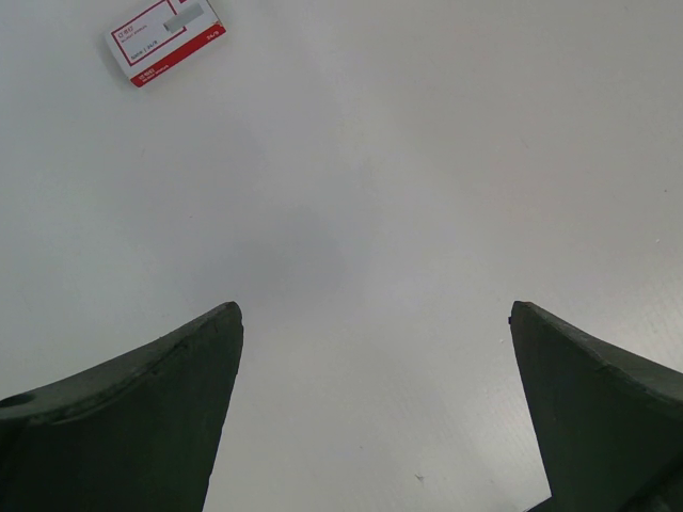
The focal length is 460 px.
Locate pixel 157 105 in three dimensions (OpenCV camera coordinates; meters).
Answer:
(-0.120, -0.099, 0.313)

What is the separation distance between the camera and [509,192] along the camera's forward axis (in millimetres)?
276

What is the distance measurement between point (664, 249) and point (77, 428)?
0.992ft

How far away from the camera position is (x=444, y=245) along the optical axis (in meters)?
0.281

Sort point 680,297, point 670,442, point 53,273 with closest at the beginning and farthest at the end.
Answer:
point 670,442 → point 680,297 → point 53,273

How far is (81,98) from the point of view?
32.1 cm

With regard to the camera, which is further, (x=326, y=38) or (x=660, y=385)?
(x=326, y=38)

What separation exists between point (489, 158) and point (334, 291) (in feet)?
0.417

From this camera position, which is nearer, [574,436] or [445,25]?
[574,436]

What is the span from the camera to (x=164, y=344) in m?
0.109

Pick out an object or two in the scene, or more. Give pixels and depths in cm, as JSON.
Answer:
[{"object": "closed staple box", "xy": [163, 37], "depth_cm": 29.9}]

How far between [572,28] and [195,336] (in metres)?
0.288

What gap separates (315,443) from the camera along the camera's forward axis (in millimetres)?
289

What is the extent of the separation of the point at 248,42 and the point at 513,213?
203 mm

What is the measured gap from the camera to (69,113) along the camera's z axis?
322 millimetres

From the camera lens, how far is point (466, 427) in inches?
10.82

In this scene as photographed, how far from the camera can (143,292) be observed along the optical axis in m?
0.310

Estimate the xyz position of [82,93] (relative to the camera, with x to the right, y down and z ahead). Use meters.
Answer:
(-0.171, -0.108, 0.321)
